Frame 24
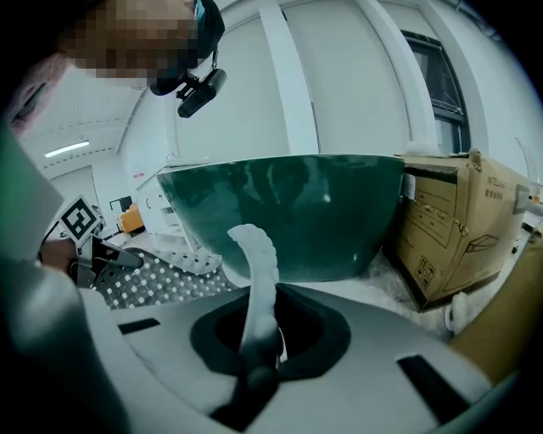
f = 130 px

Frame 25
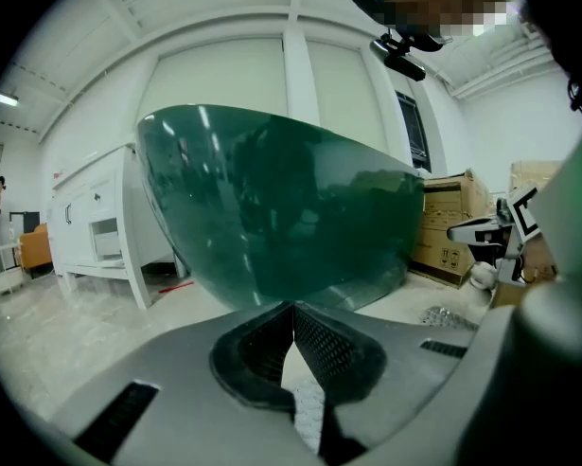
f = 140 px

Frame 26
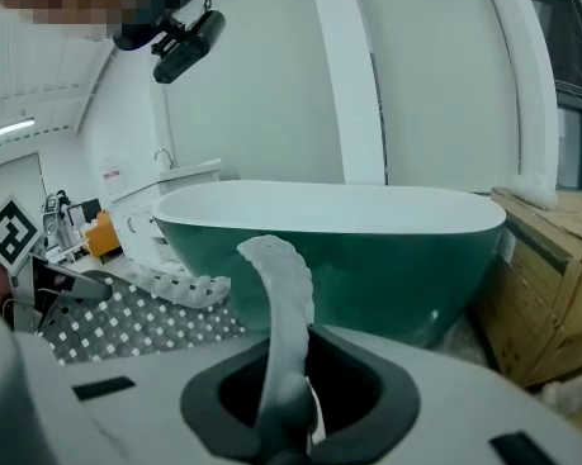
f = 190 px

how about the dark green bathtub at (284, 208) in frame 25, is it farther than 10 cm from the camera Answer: Yes
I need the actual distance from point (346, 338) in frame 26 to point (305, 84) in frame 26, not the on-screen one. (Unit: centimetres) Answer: 128.8 cm
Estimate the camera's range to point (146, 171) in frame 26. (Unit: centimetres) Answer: 181.9 cm
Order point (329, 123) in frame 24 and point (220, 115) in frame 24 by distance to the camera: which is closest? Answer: Point (329, 123) in frame 24
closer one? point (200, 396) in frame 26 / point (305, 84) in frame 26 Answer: Point (200, 396) in frame 26
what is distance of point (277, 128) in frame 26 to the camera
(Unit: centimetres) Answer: 115.9 cm
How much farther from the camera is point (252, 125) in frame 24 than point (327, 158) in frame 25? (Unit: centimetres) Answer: 49.6 cm
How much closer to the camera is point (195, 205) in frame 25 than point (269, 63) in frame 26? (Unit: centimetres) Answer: 75.9 cm
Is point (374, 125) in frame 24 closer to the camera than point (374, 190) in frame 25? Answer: No
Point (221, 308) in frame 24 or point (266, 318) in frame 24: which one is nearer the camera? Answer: Point (221, 308) in frame 24
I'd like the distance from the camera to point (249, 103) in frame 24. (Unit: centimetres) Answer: 71.9 cm
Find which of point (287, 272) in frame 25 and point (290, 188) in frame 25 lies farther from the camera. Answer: Point (287, 272) in frame 25
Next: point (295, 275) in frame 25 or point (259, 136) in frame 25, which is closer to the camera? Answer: Point (259, 136) in frame 25
